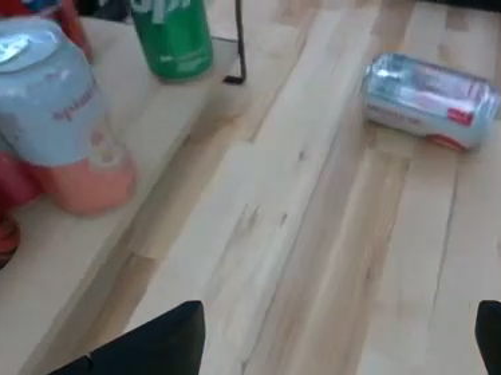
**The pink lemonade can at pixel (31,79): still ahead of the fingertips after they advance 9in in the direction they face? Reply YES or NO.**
NO

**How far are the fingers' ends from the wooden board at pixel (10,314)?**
10.4in

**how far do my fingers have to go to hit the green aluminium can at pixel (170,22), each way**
left by 4.8in / up by 4.2in / forward by 12.2in

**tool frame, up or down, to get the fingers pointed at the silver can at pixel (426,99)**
up

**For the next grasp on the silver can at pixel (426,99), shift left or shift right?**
right

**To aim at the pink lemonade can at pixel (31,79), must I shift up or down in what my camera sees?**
up

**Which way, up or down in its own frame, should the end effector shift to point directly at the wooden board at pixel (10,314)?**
down

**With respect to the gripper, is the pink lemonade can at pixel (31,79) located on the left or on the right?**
left

